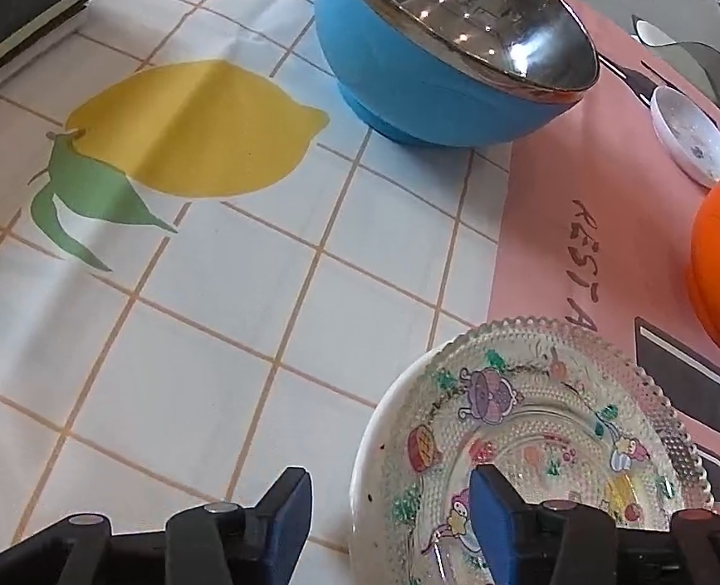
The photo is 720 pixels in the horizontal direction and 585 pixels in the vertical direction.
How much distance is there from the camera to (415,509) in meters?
0.173

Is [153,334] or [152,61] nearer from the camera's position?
[153,334]

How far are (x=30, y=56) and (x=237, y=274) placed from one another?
0.123m

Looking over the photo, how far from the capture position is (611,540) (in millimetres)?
83

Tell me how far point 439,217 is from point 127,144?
0.127 metres

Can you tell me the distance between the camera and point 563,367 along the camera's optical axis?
217mm

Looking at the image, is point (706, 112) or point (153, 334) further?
point (706, 112)

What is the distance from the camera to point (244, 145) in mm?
229

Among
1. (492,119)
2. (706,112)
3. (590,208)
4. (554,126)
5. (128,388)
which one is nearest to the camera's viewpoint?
(128,388)

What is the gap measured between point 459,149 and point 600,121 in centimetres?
14.2

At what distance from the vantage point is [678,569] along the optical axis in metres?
0.077

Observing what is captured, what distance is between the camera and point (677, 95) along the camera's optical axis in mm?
427

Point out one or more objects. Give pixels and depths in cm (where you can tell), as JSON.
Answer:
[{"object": "clear glass plate", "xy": [546, 435]}, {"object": "small white dish", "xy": [692, 132], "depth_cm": 43.1}, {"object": "blue bowl", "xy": [451, 28]}]

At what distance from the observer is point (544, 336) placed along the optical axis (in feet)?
0.705

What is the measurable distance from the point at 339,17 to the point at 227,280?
104 mm

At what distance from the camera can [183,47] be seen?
9.52 inches

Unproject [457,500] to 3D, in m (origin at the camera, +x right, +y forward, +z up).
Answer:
(0.030, 0.182, -0.064)

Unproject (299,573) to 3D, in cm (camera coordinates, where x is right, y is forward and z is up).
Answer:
(-1.8, 16.0, -7.8)
